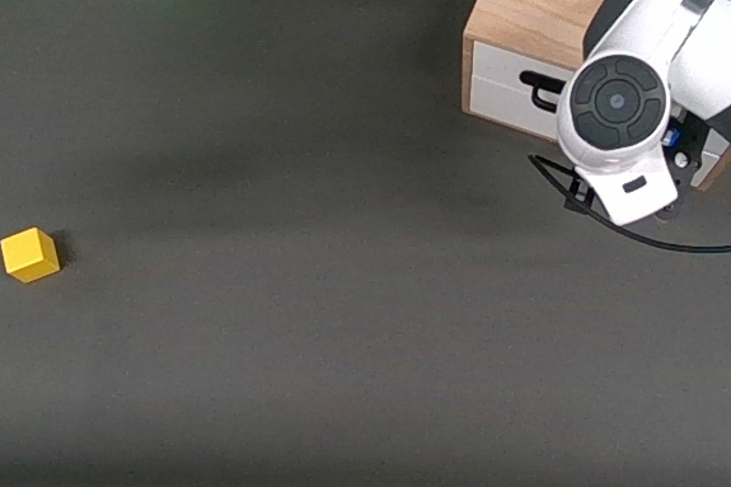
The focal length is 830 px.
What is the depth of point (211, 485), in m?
1.00
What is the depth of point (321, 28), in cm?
121.3
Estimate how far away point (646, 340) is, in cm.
103.5
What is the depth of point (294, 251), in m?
1.10
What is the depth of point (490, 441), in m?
1.00
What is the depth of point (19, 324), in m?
1.07
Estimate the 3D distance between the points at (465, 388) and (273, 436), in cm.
24.3
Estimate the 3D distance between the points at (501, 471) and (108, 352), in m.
0.51
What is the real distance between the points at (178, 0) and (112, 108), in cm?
19.5
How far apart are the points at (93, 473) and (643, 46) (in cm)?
81.3
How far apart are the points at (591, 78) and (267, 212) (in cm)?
61.9
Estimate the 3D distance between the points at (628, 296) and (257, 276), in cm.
48.0
